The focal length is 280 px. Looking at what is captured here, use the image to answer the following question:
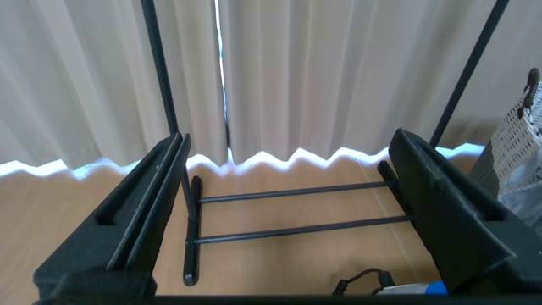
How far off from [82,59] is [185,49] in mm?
297

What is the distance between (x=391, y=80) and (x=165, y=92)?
0.717m

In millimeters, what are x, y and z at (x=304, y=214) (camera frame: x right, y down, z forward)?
(130, 215, 936)

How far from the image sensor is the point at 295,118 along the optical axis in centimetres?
100.3

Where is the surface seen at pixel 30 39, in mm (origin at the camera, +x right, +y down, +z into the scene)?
(-667, -316, 780)

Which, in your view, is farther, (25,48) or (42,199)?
(42,199)

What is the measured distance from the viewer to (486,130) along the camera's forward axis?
1.097 metres

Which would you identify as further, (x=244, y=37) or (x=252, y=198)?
(x=252, y=198)

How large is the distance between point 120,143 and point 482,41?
3.709ft

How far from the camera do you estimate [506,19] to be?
0.816 metres

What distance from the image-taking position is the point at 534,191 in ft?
1.555

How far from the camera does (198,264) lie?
799mm

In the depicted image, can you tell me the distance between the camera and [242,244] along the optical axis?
0.852m

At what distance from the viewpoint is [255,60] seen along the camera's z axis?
0.866 meters

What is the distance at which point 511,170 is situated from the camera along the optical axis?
58.2 cm

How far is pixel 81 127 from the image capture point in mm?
992

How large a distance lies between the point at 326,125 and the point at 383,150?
11.63 inches

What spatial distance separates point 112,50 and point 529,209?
3.504 feet

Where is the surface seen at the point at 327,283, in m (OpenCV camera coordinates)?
(0.171, 0.369, 0.763)

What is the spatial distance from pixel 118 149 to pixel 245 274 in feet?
2.189

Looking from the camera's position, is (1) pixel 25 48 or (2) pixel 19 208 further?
(2) pixel 19 208
